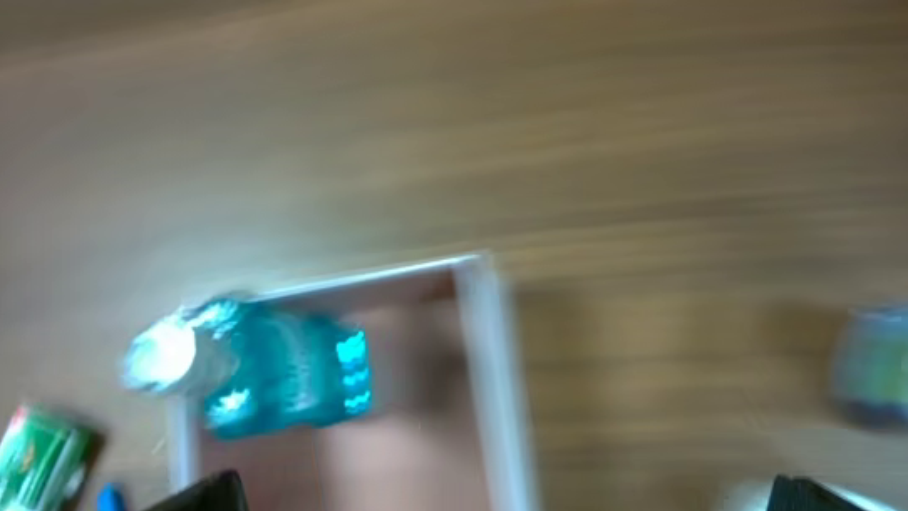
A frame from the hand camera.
Q1. distance from camera to the bottle at pixel (270, 362) (centimetres)? No need to be exact. Answer in JSON.
A1. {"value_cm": 28}

Q2. how wide the bottle at pixel (270, 362) is (centimetres)? No need to be exact. Answer in JSON.
A2. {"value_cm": 7}

